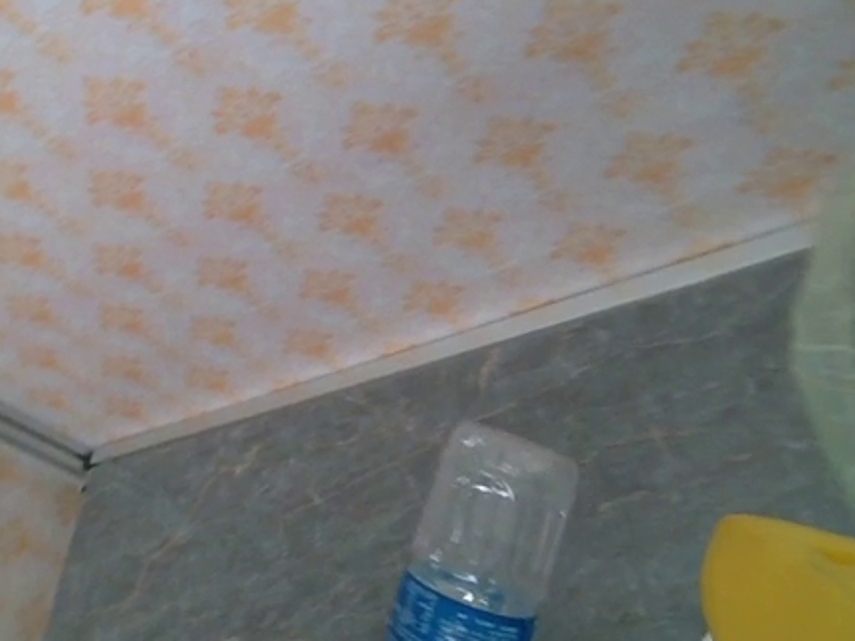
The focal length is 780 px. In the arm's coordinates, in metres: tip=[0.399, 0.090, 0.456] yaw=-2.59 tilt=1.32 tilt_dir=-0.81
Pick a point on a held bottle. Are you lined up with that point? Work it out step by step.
Held bottle: at (477, 582)
Going straight down, the gripper lands: below the picture
Gap right in the picture: about -0.103 m
Gap up in the picture: about 0.103 m
Picture right, in the arm's axes = (cos(yaw), sin(yaw)) = (cos(-2.59), sin(-2.59)) = (-0.852, -0.524)
Picture up, in the arm's axes = (-sin(yaw), cos(yaw)) = (0.524, -0.852)
Move = gap right * picture right + gap up * picture up = -0.103 * (-0.852, -0.524) + 0.103 * (0.524, -0.852) = (0.142, -0.034) m
New position = tip + move = (0.399, 0.090) + (0.142, -0.034) = (0.541, 0.056) m
Length of the move = sqrt(0.142^2 + (-0.034)^2) = 0.146 m
Lined up (within 0.02 m)? 0.146 >= 0.02, so no
